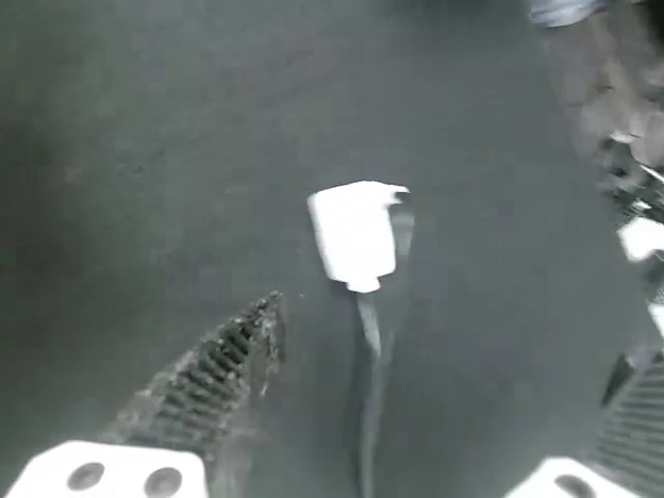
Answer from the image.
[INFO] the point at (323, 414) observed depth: 0.254 metres
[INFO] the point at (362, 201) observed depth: 0.261 metres
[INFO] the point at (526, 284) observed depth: 0.300 metres
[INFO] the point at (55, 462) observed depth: 0.073 metres
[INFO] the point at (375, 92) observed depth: 0.267 metres
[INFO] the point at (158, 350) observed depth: 0.227 metres
